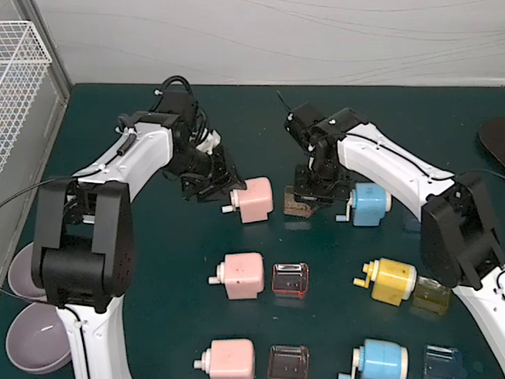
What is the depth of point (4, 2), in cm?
102.0
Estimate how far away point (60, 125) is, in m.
1.18
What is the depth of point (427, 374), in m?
0.82
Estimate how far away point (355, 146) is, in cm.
75.1
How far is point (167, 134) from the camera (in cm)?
71.6
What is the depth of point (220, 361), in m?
0.77
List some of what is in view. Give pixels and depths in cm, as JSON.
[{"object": "blue sharpener front row", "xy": [379, 365], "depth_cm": 75.9}, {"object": "blue tray front row", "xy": [441, 365], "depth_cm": 83.8}, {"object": "yellow sharpener", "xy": [392, 282], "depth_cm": 85.2}]
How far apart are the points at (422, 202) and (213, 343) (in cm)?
39.3
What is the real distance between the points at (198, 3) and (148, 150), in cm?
51.0
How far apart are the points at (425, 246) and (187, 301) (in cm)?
45.8
